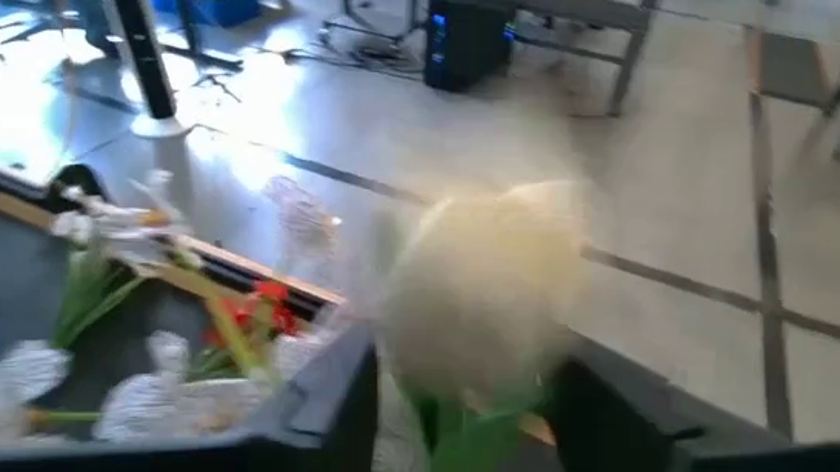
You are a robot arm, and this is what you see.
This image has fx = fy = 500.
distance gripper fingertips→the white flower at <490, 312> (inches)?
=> 1.1
